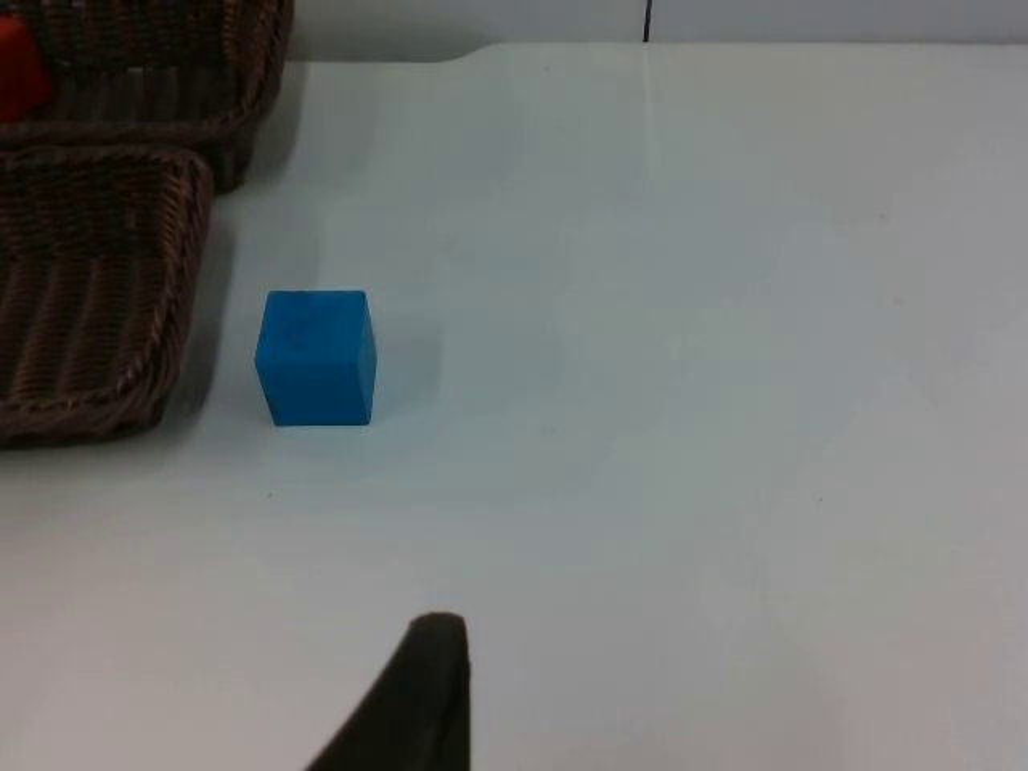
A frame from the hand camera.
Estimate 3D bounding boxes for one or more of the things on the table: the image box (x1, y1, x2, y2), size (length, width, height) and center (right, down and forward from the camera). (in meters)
- blue cube: [255, 291, 377, 426]; [0.052, 0.049, 0.050]; [-0.096, -0.011, 0.495] m

